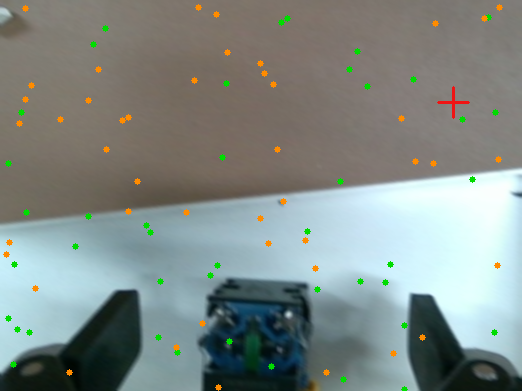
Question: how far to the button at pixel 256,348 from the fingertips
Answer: 18 mm

